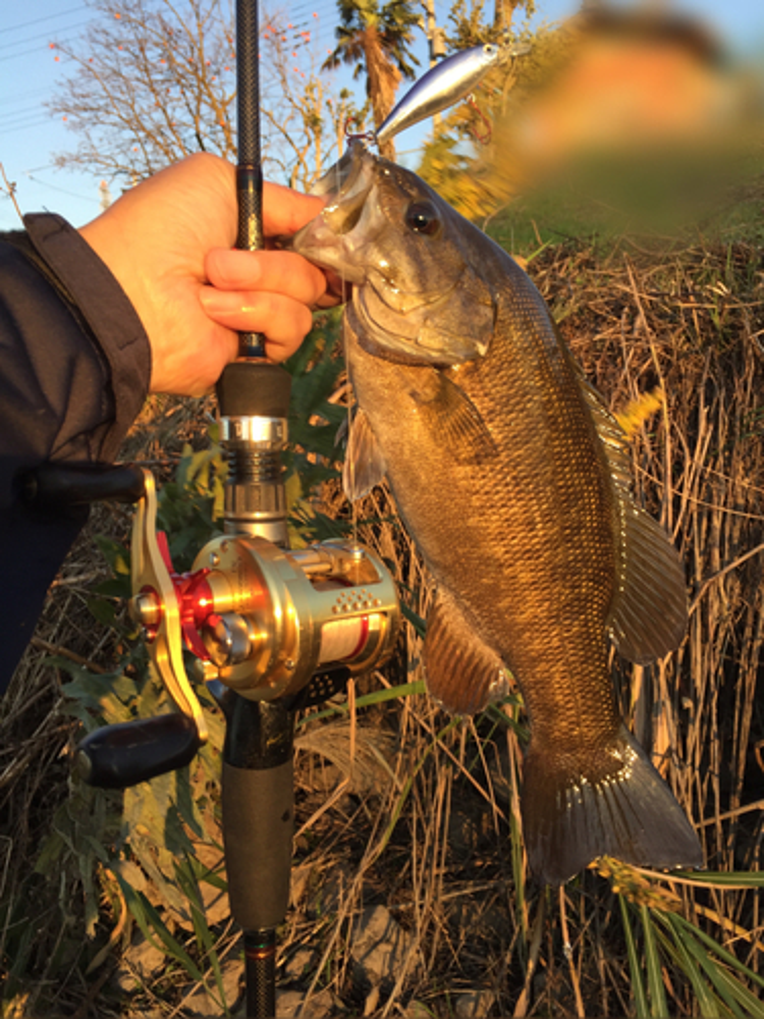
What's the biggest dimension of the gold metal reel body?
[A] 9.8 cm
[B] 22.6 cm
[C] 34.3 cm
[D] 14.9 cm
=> [A] 9.8 cm
